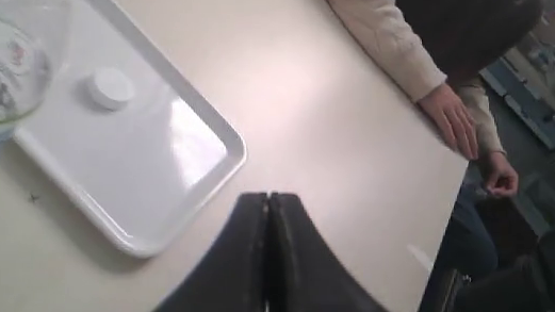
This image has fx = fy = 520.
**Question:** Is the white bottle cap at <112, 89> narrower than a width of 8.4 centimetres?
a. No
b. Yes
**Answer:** b.

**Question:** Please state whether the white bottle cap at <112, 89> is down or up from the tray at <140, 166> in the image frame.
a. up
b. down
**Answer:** a.

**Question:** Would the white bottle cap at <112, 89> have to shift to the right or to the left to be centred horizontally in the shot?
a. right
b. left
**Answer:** a.

